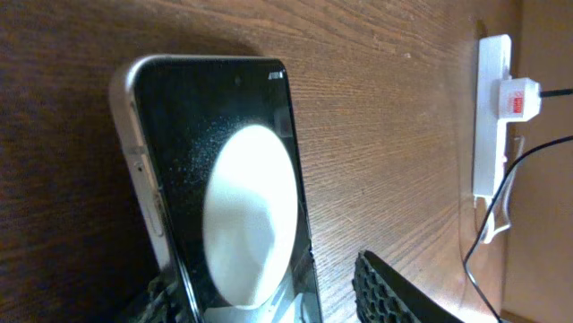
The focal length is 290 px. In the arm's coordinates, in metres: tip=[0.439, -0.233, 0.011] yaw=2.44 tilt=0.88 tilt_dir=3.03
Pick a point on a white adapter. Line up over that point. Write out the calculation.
White adapter: pixel (508, 103)
Where the gripper would land: (240, 248)
Gap right in the picture: about 0.355 m
Gap up in the picture: about 0.102 m
Picture right, in the arm's axes = (cos(yaw), sin(yaw)) = (cos(2.44), sin(2.44)) = (-0.764, 0.645)
Picture up, in the arm's axes = (-sin(yaw), cos(yaw)) = (-0.645, -0.764)
Move = gap right * picture right + gap up * picture up = 0.355 * (-0.764, 0.645) + 0.102 * (-0.645, -0.764) = (-0.337, 0.151) m
Goal = tip + move = (0.439, -0.233) + (-0.337, 0.151) = (0.102, -0.082) m
Length of the move = sqrt((-0.337)^2 + 0.151^2) = 0.369 m
Lined up already (within 0.02 m)? 0.369 >= 0.02, so no
